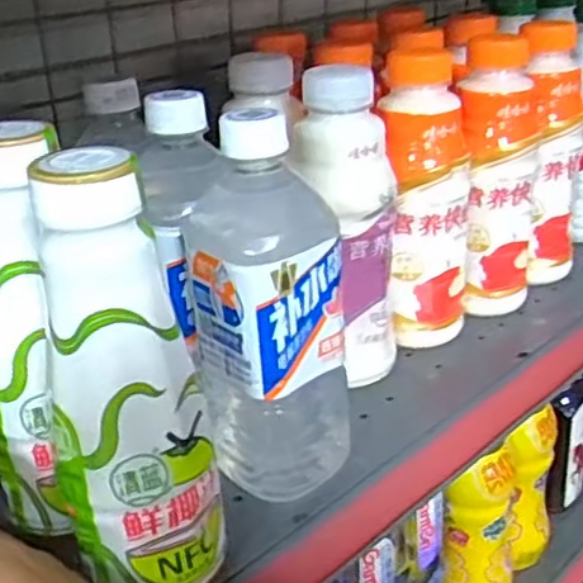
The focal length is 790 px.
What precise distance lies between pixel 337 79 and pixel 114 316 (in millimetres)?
224

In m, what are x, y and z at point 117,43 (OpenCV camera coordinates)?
(-0.126, -0.179, 0.571)

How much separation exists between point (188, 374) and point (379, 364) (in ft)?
0.706

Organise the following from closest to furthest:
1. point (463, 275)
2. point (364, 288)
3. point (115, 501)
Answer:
1. point (115, 501)
2. point (364, 288)
3. point (463, 275)

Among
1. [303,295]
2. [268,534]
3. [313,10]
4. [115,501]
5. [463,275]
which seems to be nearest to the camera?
[115,501]

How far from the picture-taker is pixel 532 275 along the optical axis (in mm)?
606

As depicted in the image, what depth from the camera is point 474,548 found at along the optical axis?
2.090ft

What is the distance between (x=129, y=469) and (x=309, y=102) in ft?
0.781

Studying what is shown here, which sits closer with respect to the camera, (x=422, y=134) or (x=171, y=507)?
(x=171, y=507)

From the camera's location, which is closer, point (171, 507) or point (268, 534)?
point (171, 507)

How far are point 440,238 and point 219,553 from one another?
252 millimetres

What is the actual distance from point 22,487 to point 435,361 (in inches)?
11.18

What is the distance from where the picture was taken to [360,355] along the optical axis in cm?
49.6

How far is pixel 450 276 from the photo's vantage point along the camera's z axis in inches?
20.86

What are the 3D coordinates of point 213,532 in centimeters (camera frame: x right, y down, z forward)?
(-3.4, 10.6, 34.6)

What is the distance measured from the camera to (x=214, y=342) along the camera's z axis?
0.390 meters

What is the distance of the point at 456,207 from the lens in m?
0.507

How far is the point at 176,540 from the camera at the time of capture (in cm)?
33.2

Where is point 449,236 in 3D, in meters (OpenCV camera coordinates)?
(0.103, -0.036, 0.511)

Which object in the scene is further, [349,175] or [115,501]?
[349,175]

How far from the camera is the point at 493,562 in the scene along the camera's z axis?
64.5cm

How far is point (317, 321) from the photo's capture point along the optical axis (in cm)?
37.8

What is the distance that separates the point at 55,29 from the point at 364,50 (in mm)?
209
